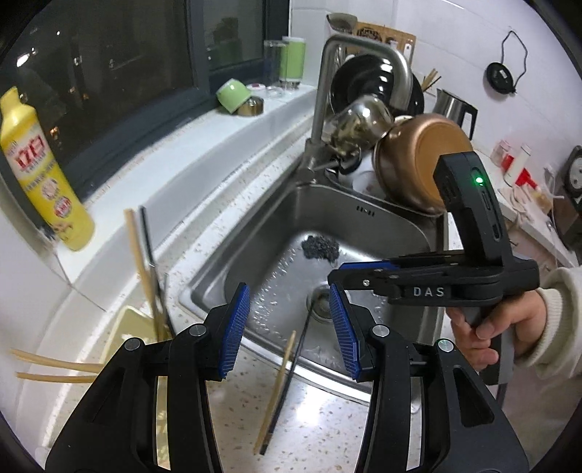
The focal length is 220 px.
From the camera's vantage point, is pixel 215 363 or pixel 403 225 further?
pixel 403 225

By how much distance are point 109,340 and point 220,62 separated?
66.1 cm

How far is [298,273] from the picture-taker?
0.578 metres

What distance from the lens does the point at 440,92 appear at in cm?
59.0

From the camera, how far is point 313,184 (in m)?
0.523

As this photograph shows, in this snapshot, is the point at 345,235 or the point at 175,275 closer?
the point at 175,275

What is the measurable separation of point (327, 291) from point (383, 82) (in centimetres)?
66.2

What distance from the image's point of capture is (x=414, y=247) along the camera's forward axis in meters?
0.465

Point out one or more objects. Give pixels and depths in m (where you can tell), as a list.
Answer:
- wooden chopstick [276, 386]: 0.249 m
- steel sink [364, 233]: 0.559 m
- faucet [321, 97]: 0.376 m
- yellow detergent bottle [40, 178]

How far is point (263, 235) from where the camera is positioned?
0.463 meters

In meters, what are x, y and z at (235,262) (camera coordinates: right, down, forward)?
(-0.092, 0.047, 0.394)

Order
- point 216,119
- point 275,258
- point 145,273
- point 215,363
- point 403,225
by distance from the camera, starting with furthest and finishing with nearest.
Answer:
point 275,258
point 403,225
point 216,119
point 145,273
point 215,363

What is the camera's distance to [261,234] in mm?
454

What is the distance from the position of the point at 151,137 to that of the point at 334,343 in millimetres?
581

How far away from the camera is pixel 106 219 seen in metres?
0.251

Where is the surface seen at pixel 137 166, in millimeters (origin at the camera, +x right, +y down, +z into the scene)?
(-268, -125, 325)

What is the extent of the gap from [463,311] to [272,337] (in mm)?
414

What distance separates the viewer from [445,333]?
287mm
